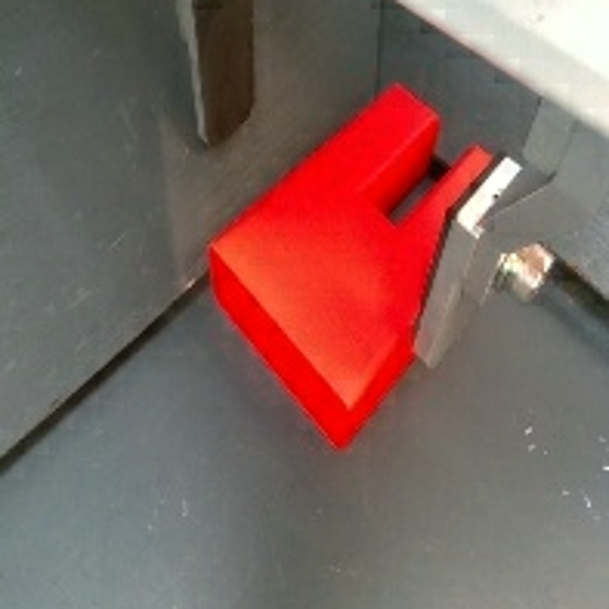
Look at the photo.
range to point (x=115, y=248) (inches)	6
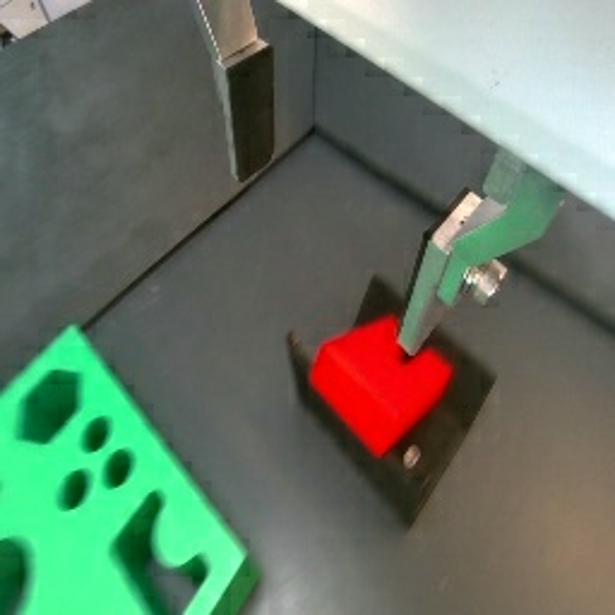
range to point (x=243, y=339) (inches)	15
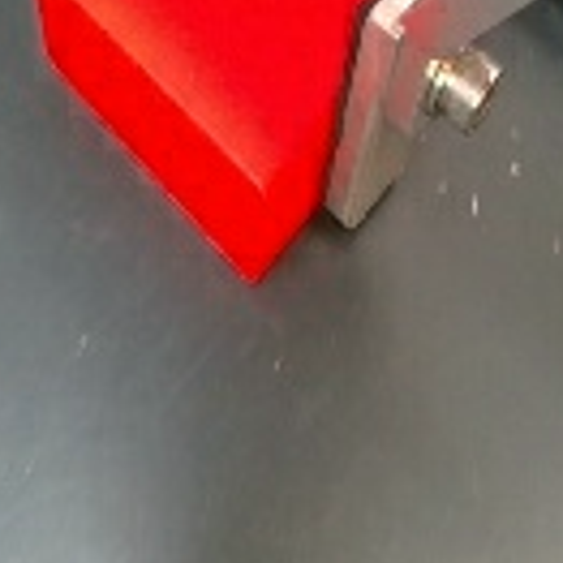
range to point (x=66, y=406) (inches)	5
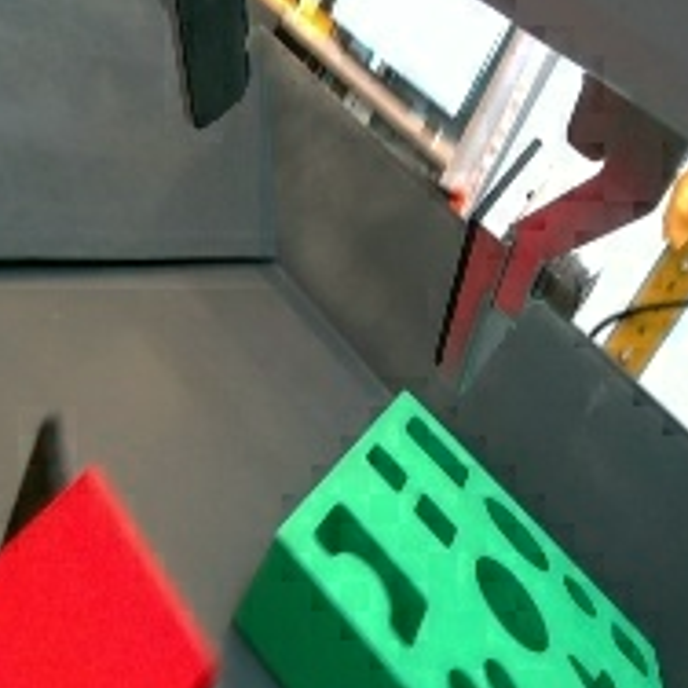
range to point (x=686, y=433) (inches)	20
